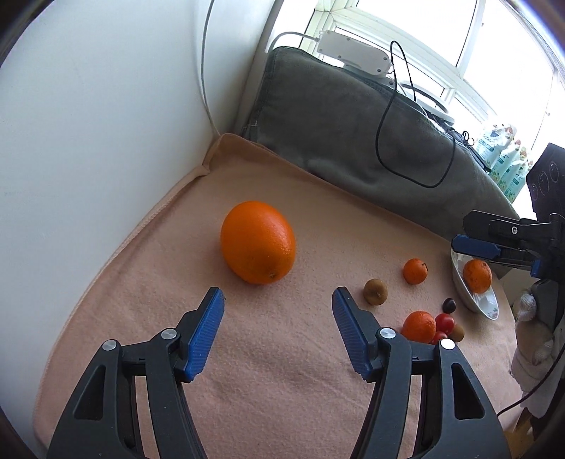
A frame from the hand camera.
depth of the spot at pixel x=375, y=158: 12 inches
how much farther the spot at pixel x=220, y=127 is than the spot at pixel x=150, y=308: 6 inches
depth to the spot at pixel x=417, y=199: 12 inches
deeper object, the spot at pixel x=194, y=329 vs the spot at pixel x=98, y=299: The spot at pixel x=98, y=299
